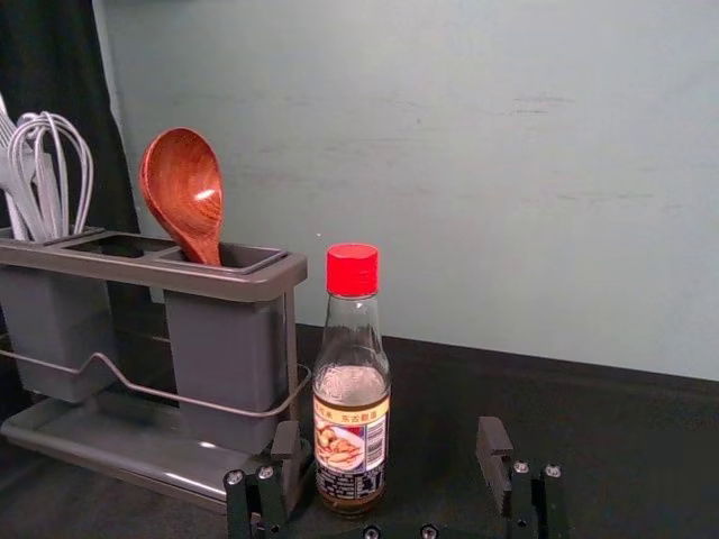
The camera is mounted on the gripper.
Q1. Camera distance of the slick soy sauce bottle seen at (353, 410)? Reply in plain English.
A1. Depth: 24.7 centimetres.

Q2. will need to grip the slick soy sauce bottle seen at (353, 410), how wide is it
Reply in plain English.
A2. Just about 4.3 centimetres.

